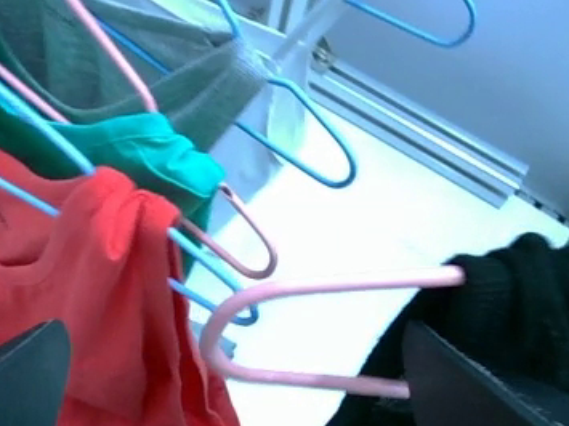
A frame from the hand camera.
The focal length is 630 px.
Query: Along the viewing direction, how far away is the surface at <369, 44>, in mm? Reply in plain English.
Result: From the lens, the surface at <369, 44> is about 735 mm away.
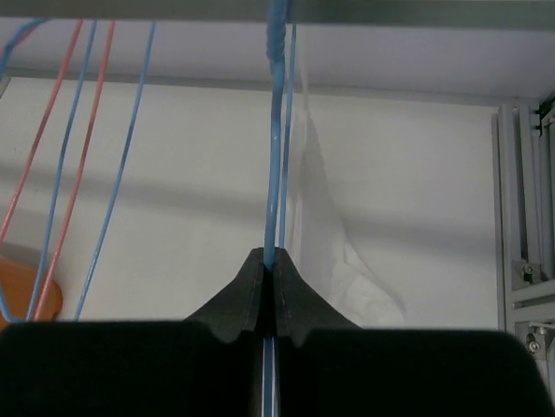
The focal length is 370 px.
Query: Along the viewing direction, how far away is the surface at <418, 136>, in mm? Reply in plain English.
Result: From the lens, the surface at <418, 136> is about 610 mm away.
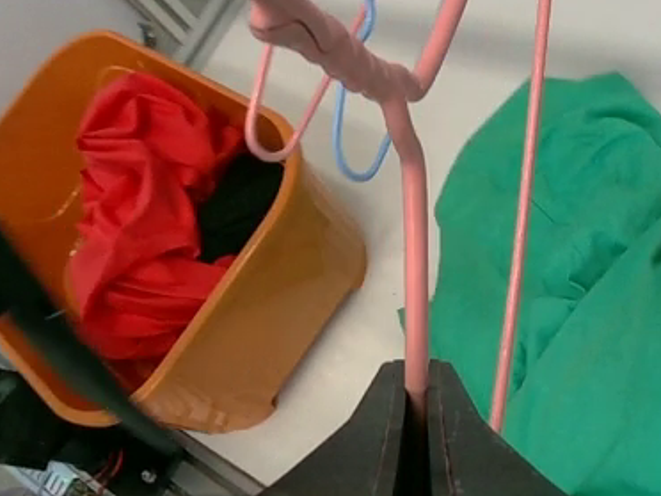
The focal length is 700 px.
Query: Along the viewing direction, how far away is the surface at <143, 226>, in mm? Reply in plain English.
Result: From the lens, the surface at <143, 226> is about 589 mm away.
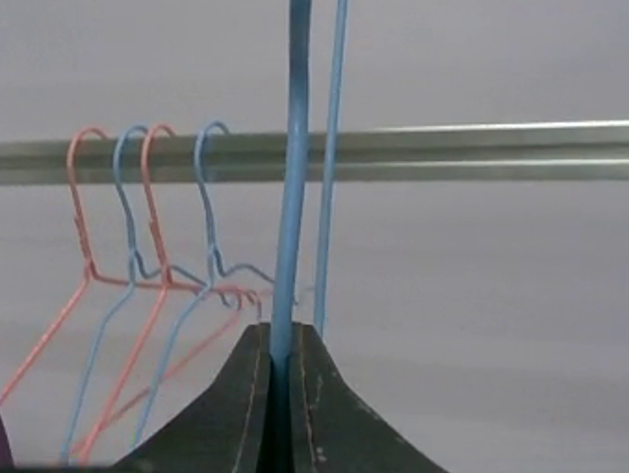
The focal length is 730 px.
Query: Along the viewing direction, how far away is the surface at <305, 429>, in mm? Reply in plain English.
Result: From the lens, the surface at <305, 429> is about 91 mm away.
